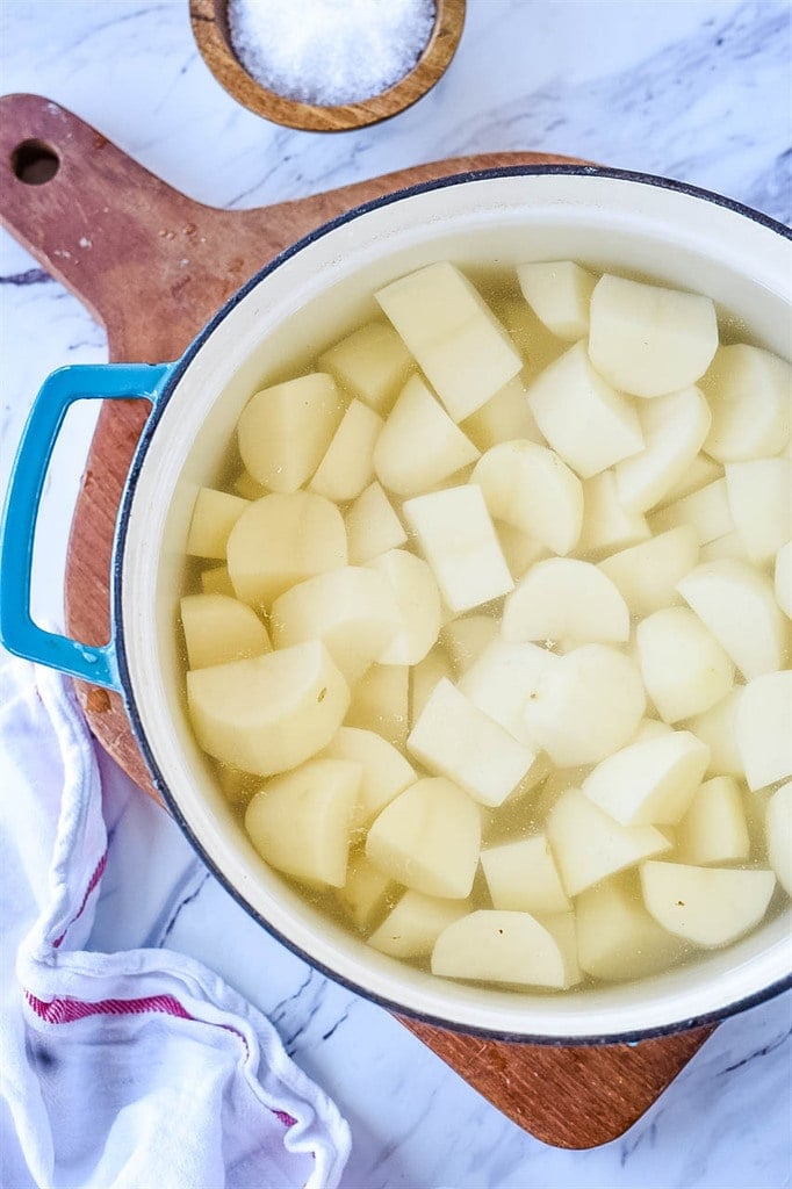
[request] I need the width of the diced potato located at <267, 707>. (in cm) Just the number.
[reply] 5.0
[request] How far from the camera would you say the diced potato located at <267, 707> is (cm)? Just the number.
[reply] 52.6
